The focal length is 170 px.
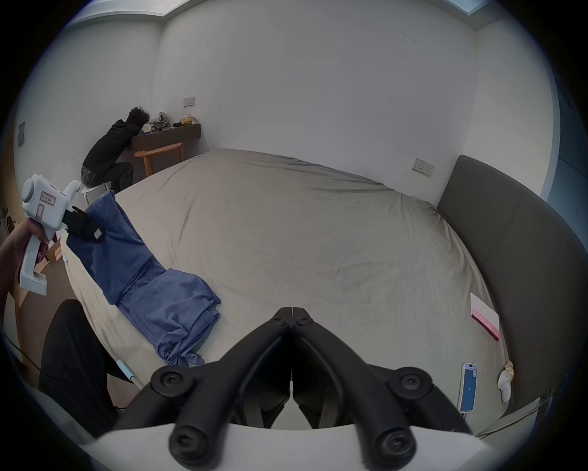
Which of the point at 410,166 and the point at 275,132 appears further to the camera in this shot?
the point at 275,132

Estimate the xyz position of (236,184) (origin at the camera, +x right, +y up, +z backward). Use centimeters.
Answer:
(-28.3, 25.3, -80.7)

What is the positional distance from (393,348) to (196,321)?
1.376 feet

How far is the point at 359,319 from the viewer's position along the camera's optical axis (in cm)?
35.3

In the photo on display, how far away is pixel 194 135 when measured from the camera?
133.6cm

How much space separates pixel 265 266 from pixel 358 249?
1.016ft

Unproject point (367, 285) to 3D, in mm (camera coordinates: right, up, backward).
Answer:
(199, -136, -434)

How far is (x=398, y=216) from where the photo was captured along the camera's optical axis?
2.655 feet

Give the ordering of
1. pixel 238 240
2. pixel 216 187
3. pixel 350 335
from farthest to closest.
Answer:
1. pixel 216 187
2. pixel 238 240
3. pixel 350 335

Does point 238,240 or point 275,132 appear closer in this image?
point 238,240

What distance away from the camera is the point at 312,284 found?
1.375ft

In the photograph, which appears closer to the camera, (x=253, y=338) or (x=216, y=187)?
(x=253, y=338)

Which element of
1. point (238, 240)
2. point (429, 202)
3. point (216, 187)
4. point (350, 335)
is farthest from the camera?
point (429, 202)

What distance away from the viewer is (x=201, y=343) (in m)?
0.260

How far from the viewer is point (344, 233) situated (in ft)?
2.003

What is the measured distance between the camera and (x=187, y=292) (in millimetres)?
308

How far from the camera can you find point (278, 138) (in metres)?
1.259

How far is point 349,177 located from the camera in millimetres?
1164

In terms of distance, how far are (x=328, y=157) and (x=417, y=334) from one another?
1254 mm

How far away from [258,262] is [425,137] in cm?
139.4

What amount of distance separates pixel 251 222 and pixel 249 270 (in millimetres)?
209

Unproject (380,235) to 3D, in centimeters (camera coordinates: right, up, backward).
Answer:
(34.1, -0.1, -63.3)

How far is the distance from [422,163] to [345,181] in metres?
0.664
